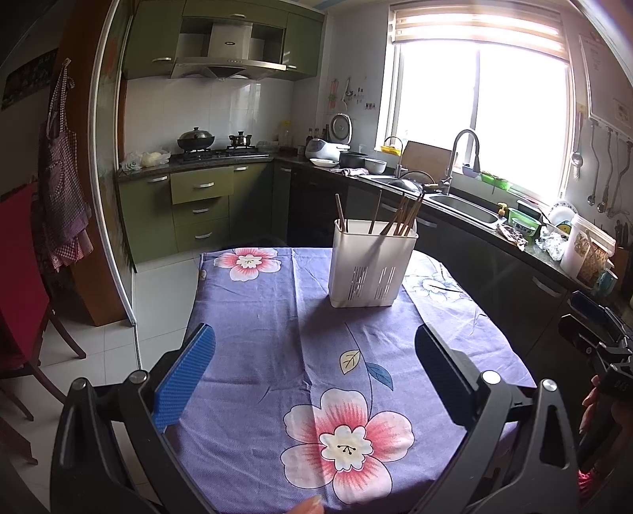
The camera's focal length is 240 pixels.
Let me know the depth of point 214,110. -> 188.1 cm
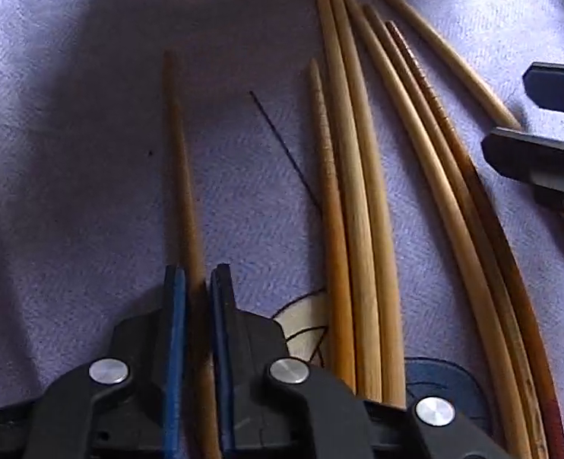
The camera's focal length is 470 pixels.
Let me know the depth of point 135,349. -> 9.3 cm
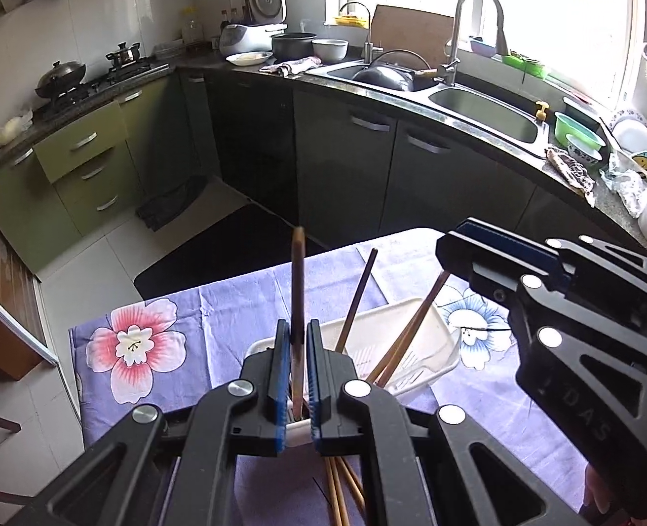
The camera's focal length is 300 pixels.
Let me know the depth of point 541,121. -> 79.8 cm
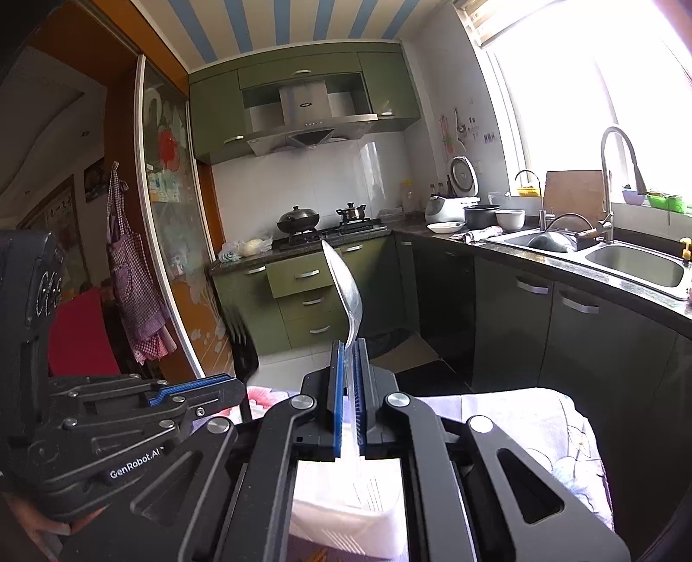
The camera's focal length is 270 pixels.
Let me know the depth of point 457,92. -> 134.9 cm
